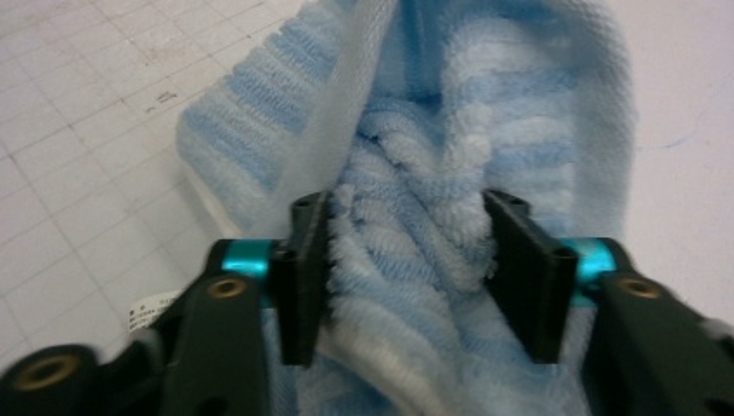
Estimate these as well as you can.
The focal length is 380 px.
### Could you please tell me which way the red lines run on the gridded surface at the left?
The lines on the gridded surface are actually dark, not red, and they run in two crossing directions.

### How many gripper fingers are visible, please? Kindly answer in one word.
Two

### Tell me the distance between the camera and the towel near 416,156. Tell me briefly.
Around 11.2 cm.

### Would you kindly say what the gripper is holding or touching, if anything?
The gripper has a blue and white striped towel between its fingers.

